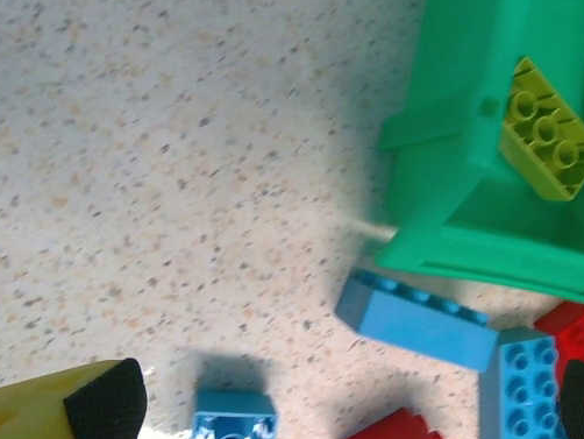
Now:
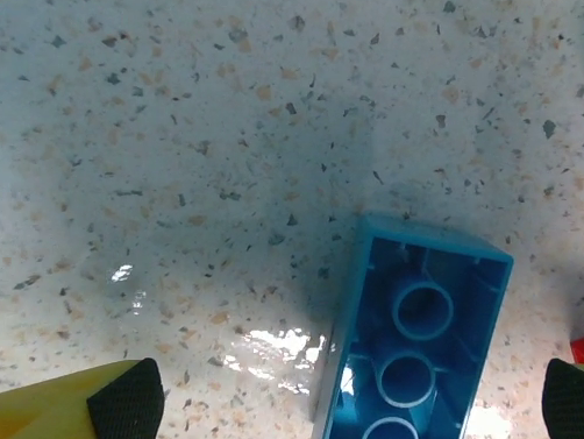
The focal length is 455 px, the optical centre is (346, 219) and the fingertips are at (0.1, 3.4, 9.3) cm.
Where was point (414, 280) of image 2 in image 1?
[225, 433]
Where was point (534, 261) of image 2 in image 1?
[306, 400]
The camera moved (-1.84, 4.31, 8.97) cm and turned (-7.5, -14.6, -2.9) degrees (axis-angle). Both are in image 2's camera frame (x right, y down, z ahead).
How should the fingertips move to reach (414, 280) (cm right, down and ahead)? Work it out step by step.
In image 1: (225, 433)
Lens distortion: small
Without the rotation = (225, 433) rotated by (7.5, 14.6, 2.9) degrees = (338, 355)
Parallax in x = 338 - 414 = -76 px
Pixels from centre = 338 - 346 = -8 px
Depth = (focal length * move right - pixels from centre * move ahead) / parallax = (455 * (-1.84) - (-8) * 8.97) / (-76) = (-837.2 - (-71.76)) / (-76) = -765.44 / (-76) = 10.1 cm
Right of the camera = (x - centre x) * depth / focal length = (414 - 346) * 10.1 / 455 = 1.5 cm
Down from the camera = (y - centre y) * depth / focal length = (280 - 219) * 10.1 / 455 = 1.4 cm
Offset = (right, down, depth) - fingertips = (1.5, 1.4, 10.1) - (0.1, 3.4, 9.3) = (1.4, -2.0, 0.8) cm
Would the fingertips close on that exact spot? no
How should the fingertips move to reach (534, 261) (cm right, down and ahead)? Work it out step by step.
In image 1: (306, 400)
Lens distortion: small
Without the rotation = (306, 400) rotated by (7.5, 14.6, 2.9) degrees = (415, 336)
Parallax in x = 415 - 534 = -119 px
Pixels from centre = 415 - 346 = 69 px
Depth = (focal length * move right - pixels from centre * move ahead) / parallax = (455 * (-1.84) - 69 * 8.97) / (-119) = (-837.2 - 618.93) / (-119) = -1456.13 / (-119) = 12.2 cm
Right of the camera = (x - centre x) * depth / focal length = (534 - 346) * 12.2 / 455 = 5.0 cm
Down from the camera = (y - centre y) * depth / focal length = (261 - 219) * 12.2 / 455 = 1.1 cm
Offset = (right, down, depth) - fingertips = (5.0, 1.1, 12.2) - (0.1, 3.4, 9.3) = (4.9, -2.3, 2.9) cm
Would the fingertips close on that exact spot? no
